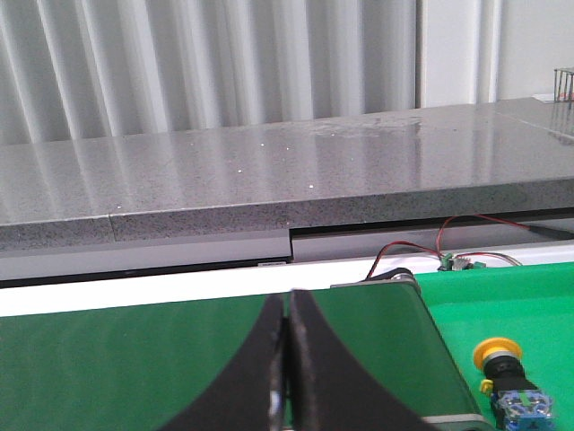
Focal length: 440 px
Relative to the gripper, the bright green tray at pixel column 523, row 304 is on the right.
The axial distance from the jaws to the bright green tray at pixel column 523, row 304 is 295mm.
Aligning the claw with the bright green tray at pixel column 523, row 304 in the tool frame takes 239mm right and 184mm down.
